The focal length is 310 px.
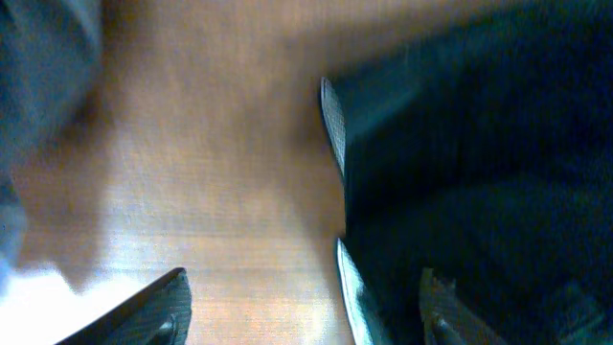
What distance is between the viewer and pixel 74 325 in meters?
0.149

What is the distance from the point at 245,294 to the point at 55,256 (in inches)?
3.53

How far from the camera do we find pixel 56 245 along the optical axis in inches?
5.54

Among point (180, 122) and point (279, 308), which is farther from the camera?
point (279, 308)

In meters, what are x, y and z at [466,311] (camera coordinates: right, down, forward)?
(0.036, 0.031, 0.069)

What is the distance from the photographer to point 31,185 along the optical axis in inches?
5.28

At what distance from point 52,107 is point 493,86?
7.36 inches

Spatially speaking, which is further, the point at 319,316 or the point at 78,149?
the point at 319,316

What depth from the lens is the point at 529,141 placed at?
6.38 inches

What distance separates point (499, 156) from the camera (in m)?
0.161

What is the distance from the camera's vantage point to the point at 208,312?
159mm

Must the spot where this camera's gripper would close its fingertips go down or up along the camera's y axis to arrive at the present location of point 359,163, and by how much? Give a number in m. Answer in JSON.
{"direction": "up", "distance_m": 0.038}

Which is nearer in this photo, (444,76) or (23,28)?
(23,28)

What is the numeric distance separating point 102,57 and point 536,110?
0.683 ft

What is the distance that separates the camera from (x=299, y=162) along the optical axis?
0.151 meters

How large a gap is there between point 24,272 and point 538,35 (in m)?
0.269

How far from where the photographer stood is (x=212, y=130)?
5.60 inches

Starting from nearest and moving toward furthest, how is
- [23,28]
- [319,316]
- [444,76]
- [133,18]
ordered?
[23,28] < [133,18] < [444,76] < [319,316]

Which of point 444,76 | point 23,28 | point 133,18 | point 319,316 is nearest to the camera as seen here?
point 23,28

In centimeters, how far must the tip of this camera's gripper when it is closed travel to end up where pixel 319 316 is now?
8.7

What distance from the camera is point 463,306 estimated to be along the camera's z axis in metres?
0.070

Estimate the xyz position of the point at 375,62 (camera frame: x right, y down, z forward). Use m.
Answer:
(0.032, -0.052, 0.147)

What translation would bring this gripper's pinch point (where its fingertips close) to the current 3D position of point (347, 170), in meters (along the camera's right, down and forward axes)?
(0.020, -0.035, 0.056)

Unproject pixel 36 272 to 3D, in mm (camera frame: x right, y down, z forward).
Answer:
(-124, 46, 141)

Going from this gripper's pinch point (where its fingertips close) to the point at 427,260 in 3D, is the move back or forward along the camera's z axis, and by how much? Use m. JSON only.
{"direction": "forward", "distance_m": 0.024}

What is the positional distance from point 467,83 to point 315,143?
80 mm
